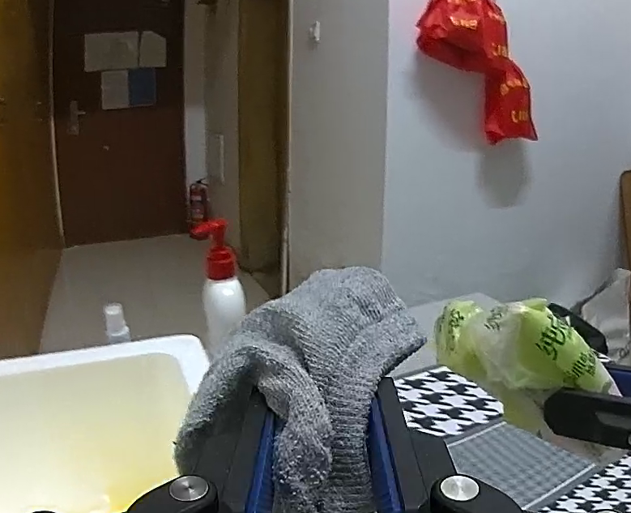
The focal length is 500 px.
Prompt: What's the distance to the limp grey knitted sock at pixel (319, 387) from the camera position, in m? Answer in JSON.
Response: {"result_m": 0.109}

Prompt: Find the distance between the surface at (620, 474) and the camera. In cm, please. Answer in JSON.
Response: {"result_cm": 37.2}

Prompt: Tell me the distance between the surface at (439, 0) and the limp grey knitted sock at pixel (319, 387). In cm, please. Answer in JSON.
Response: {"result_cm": 155.0}

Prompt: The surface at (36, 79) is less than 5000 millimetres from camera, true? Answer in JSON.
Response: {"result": true}

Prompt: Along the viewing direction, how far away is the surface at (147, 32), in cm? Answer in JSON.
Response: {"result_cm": 345.5}

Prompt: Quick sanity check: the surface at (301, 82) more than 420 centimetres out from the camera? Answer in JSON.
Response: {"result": false}

